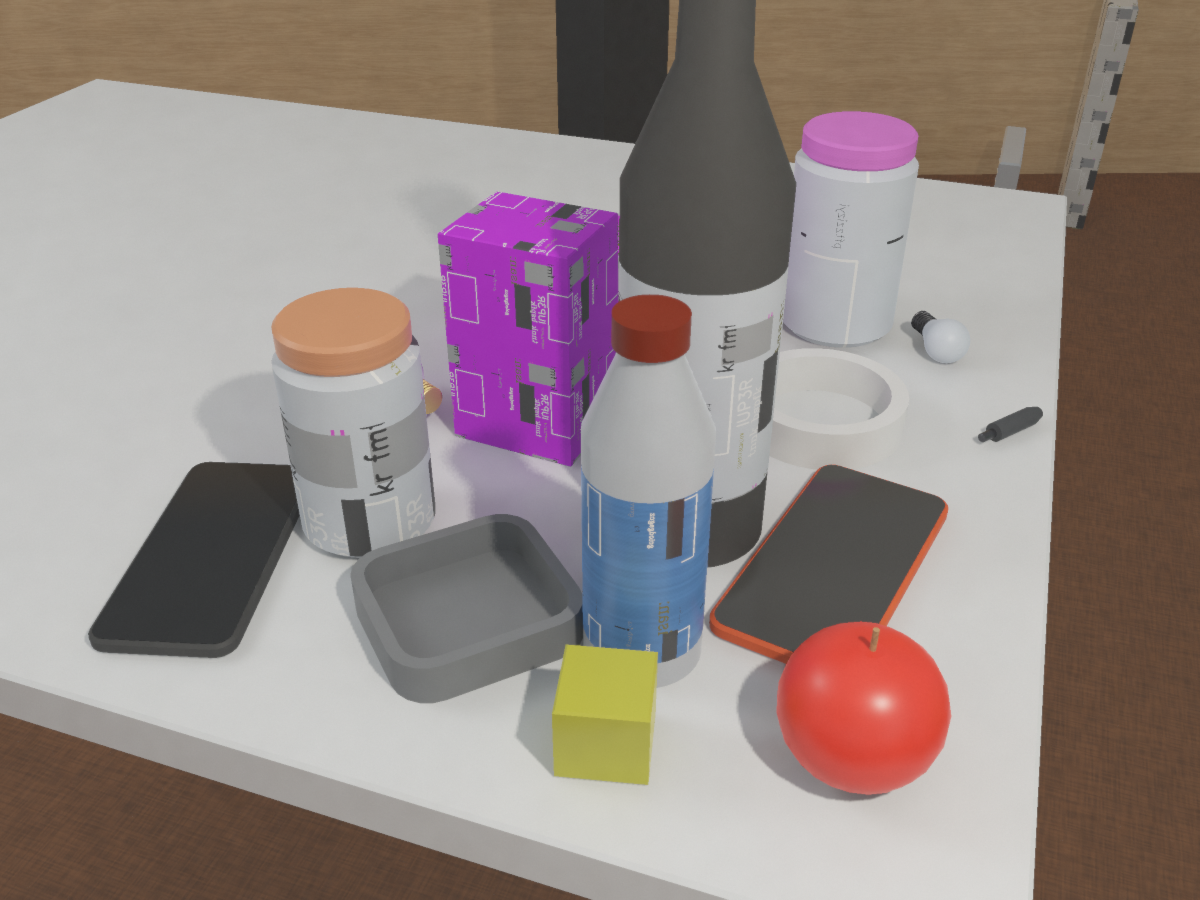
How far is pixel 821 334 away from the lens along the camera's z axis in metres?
0.743

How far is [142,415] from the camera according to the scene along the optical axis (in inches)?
26.94

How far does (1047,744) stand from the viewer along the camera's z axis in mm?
1427

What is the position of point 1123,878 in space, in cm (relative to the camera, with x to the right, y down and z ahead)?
(57.9, 47.4, 126.9)

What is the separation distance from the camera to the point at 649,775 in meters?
0.462

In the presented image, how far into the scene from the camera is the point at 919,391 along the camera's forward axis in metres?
0.706

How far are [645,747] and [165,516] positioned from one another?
293mm

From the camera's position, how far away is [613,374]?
436 mm

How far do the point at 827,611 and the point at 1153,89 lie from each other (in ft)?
9.438

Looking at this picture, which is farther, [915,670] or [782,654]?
[782,654]

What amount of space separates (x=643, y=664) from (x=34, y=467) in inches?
15.19

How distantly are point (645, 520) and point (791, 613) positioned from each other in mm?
117

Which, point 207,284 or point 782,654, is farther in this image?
point 207,284

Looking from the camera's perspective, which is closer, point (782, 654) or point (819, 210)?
point (782, 654)

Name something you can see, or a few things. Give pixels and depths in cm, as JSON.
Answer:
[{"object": "jar", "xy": [849, 227], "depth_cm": 69.8}, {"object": "cube", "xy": [605, 714], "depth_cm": 43.9}]

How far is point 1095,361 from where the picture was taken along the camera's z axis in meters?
2.209

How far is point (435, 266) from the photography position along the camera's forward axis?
853 mm

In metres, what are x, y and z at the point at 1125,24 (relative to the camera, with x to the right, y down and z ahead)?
(1.127, -0.913, 2.460)
